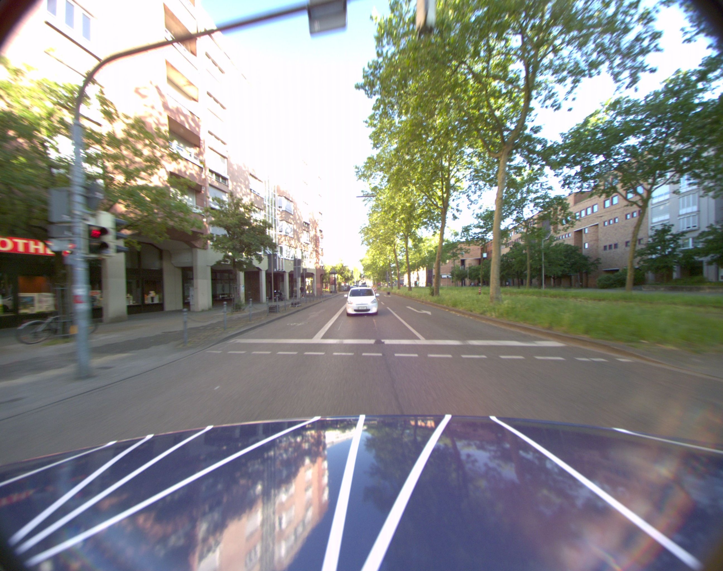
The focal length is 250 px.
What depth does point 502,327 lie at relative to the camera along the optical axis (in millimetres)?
8633

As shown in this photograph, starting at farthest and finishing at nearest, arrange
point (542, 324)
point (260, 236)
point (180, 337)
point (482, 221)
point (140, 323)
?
point (482, 221), point (260, 236), point (140, 323), point (180, 337), point (542, 324)

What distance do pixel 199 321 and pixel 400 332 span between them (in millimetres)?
10333

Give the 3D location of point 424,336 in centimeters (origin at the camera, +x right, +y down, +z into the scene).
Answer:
(192, 150, 790)

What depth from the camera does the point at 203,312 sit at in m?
16.9

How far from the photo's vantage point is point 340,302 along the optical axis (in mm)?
25516

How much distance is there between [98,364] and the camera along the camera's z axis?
598 centimetres

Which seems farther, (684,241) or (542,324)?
(684,241)

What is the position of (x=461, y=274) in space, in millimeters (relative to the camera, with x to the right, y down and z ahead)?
(30036, -4193, 77169)

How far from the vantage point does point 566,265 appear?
46033mm

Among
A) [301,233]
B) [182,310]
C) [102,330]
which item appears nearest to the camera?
[102,330]

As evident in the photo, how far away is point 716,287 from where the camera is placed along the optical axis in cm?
2391

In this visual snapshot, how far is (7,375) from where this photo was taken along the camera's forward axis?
5.37 metres

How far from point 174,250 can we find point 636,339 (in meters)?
21.9

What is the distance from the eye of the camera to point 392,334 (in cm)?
850

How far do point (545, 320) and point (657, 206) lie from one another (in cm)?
4750

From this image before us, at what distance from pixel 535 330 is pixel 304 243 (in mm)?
29293

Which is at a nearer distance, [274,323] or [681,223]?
[274,323]

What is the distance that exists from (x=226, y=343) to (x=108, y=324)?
8.31 meters

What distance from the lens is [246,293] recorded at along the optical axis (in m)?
25.4

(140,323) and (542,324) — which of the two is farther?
(140,323)

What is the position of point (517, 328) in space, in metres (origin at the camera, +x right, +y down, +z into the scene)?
(4.82, 1.26, 7.91)

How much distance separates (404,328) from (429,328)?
0.91 metres
